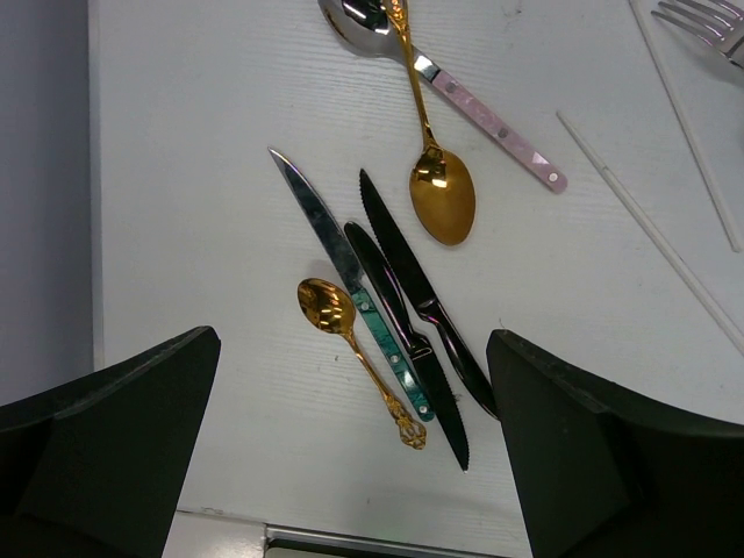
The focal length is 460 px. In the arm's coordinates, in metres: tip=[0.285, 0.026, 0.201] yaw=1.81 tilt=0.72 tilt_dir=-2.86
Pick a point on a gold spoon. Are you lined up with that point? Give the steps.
Gold spoon: at (329, 308)
Where the gripper would land if lowered straight down: (370, 269)
Error right in the picture ≈ -0.029 m
Error up in the picture ≈ -0.028 m
Picture right, in the arm's axes = (cos(yaw), sin(yaw)) = (cos(1.81), sin(1.81)) = (-0.237, 0.972)
Picture up, in the arm's axes = (-sin(yaw), cos(yaw)) = (-0.972, -0.237)
Move = error right × picture right + error up × picture up = -0.029 × (-0.237, 0.972) + (-0.028) × (-0.972, -0.237) = (0.034, -0.022) m
Goal = tip + move = (0.285, 0.026) + (0.034, -0.022) = (0.319, 0.004) m
Distance to move = √(0.034² + (-0.022)²) = 0.040 m
Lined up (within 0.02 m)? 0.040 ≥ 0.02, so no
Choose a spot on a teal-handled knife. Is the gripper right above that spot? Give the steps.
Teal-handled knife: at (340, 250)
Where the gripper would land if lowered straight down: (370, 269)
Error right in the picture ≈ -0.022 m
Error up in the picture ≈ 0.014 m
Picture right, in the arm's axes = (cos(yaw), sin(yaw)) = (cos(1.81), sin(1.81)) = (-0.237, 0.972)
Picture up, in the arm's axes = (-sin(yaw), cos(yaw)) = (-0.972, -0.237)
Move = error right × picture right + error up × picture up = -0.022 × (-0.237, 0.972) + 0.014 × (-0.972, -0.237) = (-0.008, -0.025) m
Goal = tip + move = (0.285, 0.026) + (-0.008, -0.025) = (0.277, 0.001) m
Distance to move = √((-0.008)² + (-0.025)²) = 0.026 m
Lined up (within 0.02 m)? 0.026 ≥ 0.02, so no
